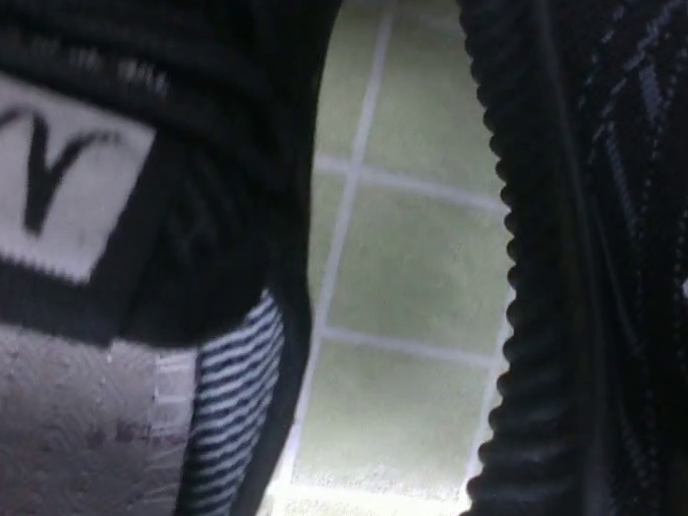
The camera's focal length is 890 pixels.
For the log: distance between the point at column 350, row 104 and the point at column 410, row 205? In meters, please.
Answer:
Around 0.028 m.
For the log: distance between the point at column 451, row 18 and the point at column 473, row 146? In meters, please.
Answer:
Around 0.031 m.
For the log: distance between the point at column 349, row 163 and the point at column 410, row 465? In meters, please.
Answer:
Around 0.077 m.
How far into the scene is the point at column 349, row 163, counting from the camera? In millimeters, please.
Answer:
Around 210 mm.
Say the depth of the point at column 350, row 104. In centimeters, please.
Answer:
Around 20.9 cm.
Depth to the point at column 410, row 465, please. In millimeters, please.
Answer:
Around 220 mm.
